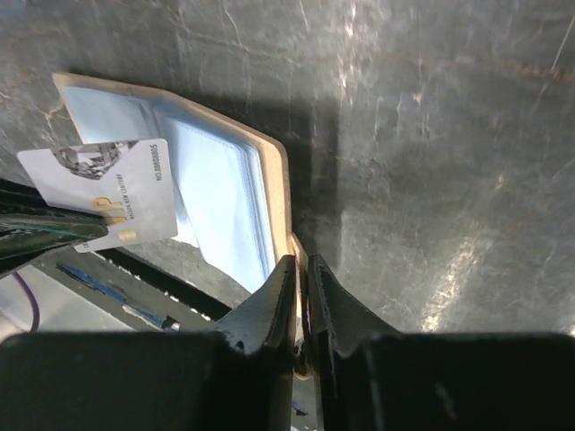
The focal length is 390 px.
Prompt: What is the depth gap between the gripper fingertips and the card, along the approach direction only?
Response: 1.6 inches.

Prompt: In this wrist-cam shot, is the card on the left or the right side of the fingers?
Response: Left.

